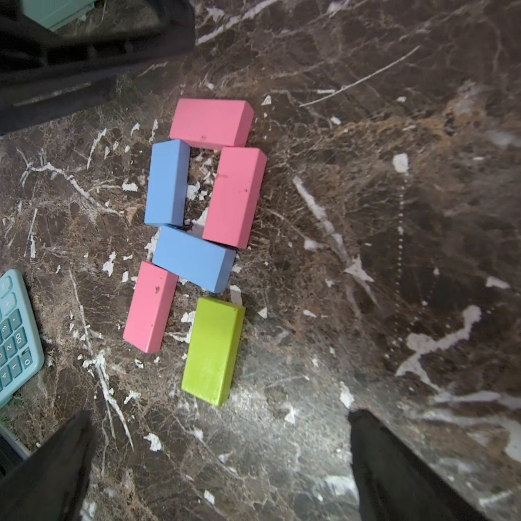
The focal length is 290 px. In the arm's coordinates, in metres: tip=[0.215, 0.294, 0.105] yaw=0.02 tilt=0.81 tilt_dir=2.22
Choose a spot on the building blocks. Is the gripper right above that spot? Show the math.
Building blocks: at (202, 244)
Going straight down, the gripper lands at: (303, 376)
Offset right in the picture ≈ -0.060 m
Offset up in the picture ≈ 0.077 m
Picture right, in the arm's axes = (cos(yaw), sin(yaw)) = (cos(0.02), sin(0.02)) = (1.000, 0.020)
Picture up, in the arm's axes = (-sin(yaw), cos(yaw)) = (-0.020, 1.000)
Move = offset right × picture right + offset up × picture up = -0.060 × (1.000, 0.020) + 0.077 × (-0.020, 1.000) = (-0.062, 0.076) m
Goal = tip + move = (0.215, 0.294) + (-0.062, 0.076) = (0.153, 0.370) m
Distance to move = √((-0.062)² + 0.076²) = 0.098 m
Lined up (within 0.02 m)? 0.098 ≥ 0.02, so no
